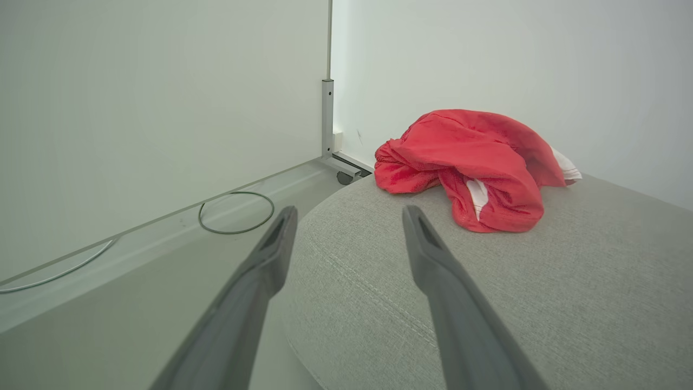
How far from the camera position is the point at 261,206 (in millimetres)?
1001

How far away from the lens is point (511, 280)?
25.5 centimetres

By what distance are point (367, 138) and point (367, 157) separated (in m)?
0.08

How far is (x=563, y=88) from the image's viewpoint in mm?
589

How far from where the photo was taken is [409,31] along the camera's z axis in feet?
2.58

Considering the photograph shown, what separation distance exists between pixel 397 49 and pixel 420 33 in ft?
0.29

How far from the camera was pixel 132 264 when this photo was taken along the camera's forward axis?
0.71m

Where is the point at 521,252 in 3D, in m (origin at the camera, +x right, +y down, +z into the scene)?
(0.189, 0.049, 0.279)

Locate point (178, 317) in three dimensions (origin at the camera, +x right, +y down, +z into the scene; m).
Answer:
(-0.389, 0.257, 0.594)

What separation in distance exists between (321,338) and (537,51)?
2.518 ft

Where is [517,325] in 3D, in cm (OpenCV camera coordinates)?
(15.1, 10.5, 22.6)

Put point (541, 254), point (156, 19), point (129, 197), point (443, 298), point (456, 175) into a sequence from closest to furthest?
point (443, 298) < point (541, 254) < point (456, 175) < point (156, 19) < point (129, 197)

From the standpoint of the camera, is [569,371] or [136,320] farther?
[136,320]

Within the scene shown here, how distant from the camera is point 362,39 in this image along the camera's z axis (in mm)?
905

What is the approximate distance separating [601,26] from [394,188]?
23.64 inches

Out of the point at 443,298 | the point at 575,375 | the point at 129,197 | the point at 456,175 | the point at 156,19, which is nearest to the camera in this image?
the point at 443,298

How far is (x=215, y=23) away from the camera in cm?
62.0

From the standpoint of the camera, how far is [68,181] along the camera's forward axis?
1.770ft

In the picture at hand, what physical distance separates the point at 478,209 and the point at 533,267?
0.08m

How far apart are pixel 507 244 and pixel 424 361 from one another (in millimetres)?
156

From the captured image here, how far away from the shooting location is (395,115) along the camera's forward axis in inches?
36.20

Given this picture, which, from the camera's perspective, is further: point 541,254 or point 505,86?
point 505,86

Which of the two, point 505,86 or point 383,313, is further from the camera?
point 505,86
